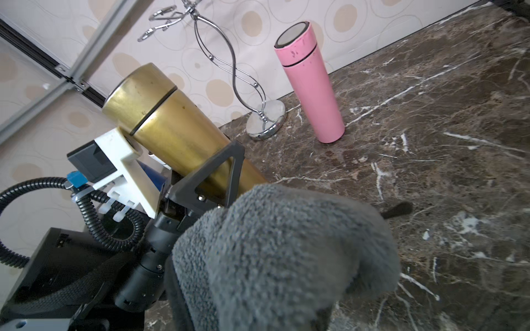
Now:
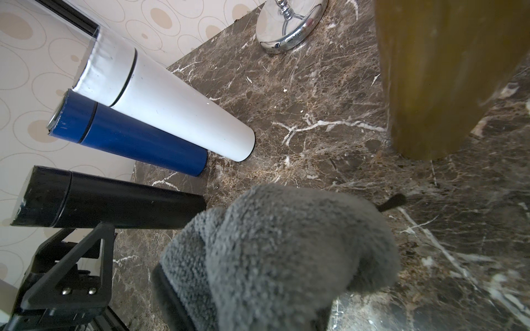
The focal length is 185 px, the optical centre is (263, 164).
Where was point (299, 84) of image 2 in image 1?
[271, 157]
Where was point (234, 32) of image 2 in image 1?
[231, 127]
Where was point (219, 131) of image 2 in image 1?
hidden
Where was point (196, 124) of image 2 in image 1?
hidden
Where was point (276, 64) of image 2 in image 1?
[258, 146]
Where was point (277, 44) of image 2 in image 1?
[259, 135]
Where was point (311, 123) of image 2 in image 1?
[279, 179]
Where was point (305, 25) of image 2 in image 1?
[275, 125]
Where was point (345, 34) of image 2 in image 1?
[296, 131]
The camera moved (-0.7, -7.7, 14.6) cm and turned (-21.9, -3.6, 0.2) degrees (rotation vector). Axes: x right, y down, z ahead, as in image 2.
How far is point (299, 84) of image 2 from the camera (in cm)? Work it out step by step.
In image 1: (271, 157)
Lens distortion: small, but non-square pixels can throw off triangulation
Estimated depth ≈ 30.5 cm
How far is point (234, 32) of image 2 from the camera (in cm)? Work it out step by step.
In image 1: (231, 127)
Lens distortion: small, but non-square pixels can throw off triangulation
Estimated depth ≈ 46.7 cm
